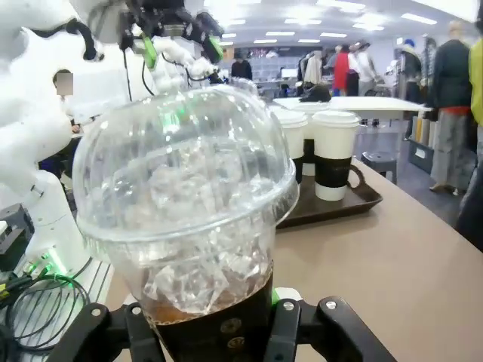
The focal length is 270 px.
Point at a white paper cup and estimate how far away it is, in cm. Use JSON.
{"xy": [334, 127], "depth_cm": 44.8}
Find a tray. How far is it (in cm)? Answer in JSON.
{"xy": [333, 210], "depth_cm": 45.7}
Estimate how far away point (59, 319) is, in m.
0.444
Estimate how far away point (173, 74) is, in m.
2.250
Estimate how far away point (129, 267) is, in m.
0.085
